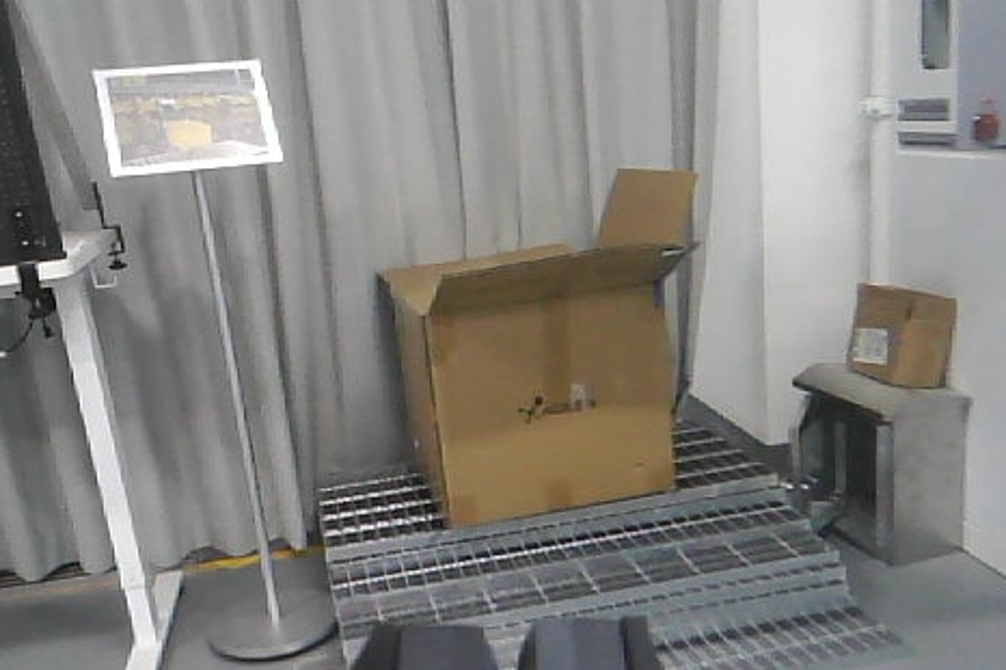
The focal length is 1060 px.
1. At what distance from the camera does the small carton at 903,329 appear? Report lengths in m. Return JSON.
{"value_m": 2.277}
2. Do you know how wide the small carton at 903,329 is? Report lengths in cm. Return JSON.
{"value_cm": 21.4}
